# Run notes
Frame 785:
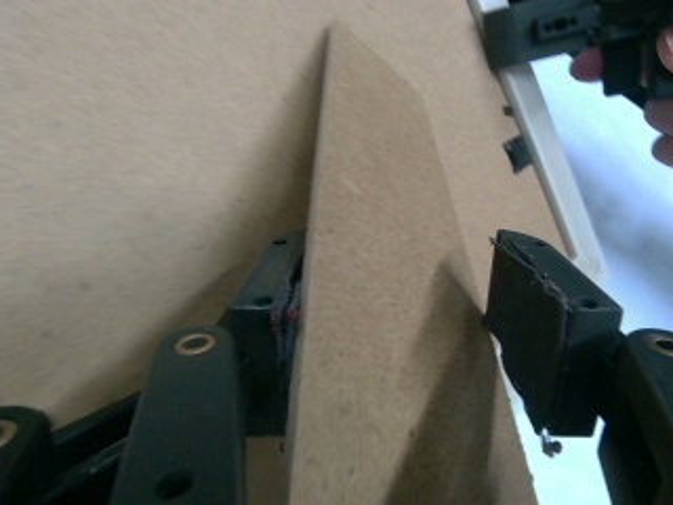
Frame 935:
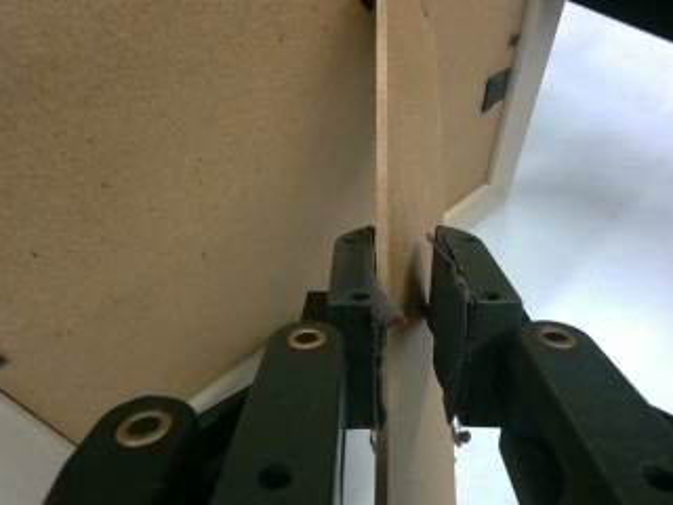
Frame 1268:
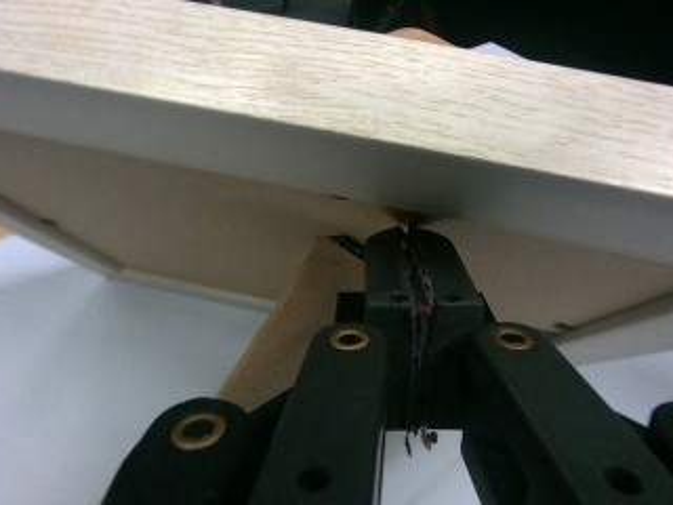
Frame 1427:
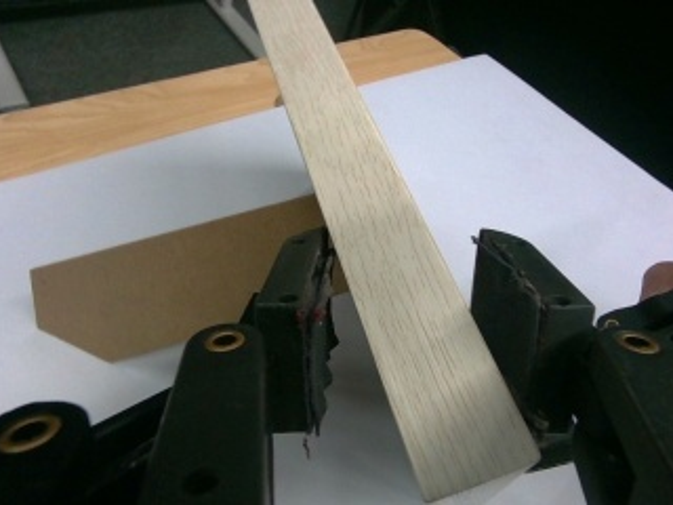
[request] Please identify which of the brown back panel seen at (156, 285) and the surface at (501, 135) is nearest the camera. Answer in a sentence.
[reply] The brown back panel seen at (156, 285) is nearer the lens.
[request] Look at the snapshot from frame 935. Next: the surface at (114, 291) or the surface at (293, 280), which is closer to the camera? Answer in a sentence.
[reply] The surface at (114, 291) is closer to the camera.
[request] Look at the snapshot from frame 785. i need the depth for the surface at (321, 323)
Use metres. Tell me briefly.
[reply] Roughly 0.076 m from the viewpoint.
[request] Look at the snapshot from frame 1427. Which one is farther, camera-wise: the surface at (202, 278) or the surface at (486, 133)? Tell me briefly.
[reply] the surface at (486, 133)
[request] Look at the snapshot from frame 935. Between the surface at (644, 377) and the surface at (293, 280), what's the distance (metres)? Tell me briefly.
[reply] 0.165 m or so.
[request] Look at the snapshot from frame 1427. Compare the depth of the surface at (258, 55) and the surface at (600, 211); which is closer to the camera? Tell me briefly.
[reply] Should be the surface at (600, 211).
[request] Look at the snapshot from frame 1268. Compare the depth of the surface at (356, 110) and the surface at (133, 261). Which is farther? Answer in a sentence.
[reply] That would be the surface at (133, 261).
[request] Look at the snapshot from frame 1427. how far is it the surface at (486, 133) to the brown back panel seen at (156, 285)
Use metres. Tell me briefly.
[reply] 0.338 m
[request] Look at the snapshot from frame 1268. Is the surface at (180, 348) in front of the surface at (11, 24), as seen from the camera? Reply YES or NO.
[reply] NO
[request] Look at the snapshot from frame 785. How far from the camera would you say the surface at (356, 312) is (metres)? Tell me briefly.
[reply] Maybe 0.090 m.
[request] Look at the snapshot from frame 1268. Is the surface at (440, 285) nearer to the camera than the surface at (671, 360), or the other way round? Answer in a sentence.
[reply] The closer one is the surface at (440, 285).
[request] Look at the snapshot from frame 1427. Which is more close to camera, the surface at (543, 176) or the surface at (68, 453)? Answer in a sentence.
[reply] It looks like the surface at (68, 453) is nearer.
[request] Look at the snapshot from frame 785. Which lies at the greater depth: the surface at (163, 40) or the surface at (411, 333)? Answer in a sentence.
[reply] That's the surface at (163, 40).
